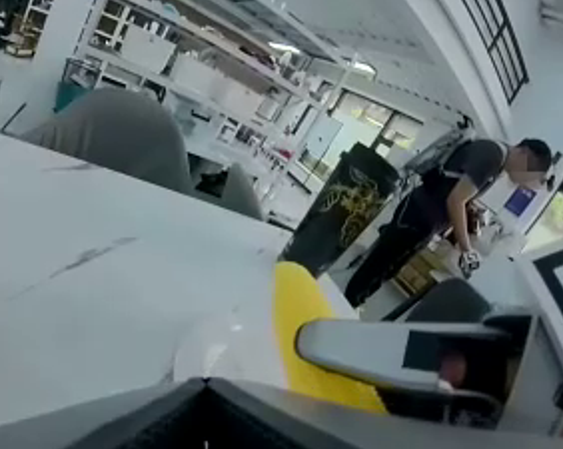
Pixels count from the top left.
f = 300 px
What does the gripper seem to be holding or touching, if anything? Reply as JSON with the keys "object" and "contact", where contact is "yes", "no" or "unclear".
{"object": "smooth yellow object", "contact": "unclear"}
Which is closer: point (180, 146), the spot @ (292, 302)?
the spot @ (292, 302)
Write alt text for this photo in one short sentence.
A tilted gripper view of a white marbled table with a dark tumbler and a yellow object, and a person leaning over in the background.
Straight-line distance, point (112, 314) to the spot @ (292, 302)?
5.2 inches
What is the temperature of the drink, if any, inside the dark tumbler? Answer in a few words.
Can't tell from the photo.
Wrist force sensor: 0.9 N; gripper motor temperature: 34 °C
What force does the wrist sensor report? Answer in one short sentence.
The wrist force sensor reports 0.9 N.
